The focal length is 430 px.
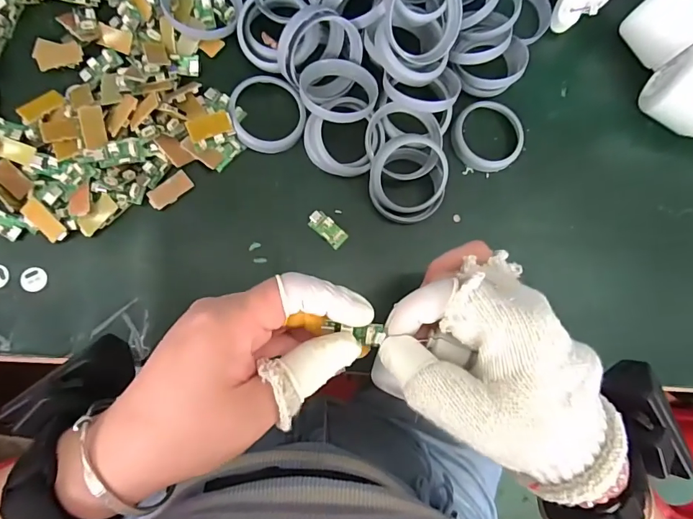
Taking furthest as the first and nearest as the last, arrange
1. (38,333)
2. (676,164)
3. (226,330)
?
(676,164) > (38,333) > (226,330)

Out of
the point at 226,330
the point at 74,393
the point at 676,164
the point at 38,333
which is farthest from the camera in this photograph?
the point at 676,164

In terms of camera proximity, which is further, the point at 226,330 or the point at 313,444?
the point at 313,444

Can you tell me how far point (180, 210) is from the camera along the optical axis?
1.069ft

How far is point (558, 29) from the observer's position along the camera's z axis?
1.242 feet

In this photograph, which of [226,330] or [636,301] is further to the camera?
[636,301]

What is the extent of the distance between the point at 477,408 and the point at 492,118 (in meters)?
0.260

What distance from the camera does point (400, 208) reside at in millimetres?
338

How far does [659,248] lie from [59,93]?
0.511 metres

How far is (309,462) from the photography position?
355 millimetres

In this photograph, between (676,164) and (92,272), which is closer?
(92,272)

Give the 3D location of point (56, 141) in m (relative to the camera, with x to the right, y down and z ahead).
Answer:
(-0.208, -0.085, 0.310)

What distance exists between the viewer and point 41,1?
34.1 cm

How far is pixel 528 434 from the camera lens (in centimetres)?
20.2

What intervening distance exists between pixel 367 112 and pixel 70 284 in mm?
251

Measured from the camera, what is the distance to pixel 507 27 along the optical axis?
1.141ft

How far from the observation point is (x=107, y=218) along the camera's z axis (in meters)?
0.312

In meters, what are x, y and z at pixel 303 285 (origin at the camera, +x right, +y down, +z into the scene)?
(-0.021, 0.012, 0.207)

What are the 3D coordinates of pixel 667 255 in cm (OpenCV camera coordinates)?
(28.1, -0.4, 37.8)

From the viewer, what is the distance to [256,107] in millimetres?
343

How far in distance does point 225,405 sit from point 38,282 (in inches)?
8.27

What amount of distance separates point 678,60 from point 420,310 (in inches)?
12.98

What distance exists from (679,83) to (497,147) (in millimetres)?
150
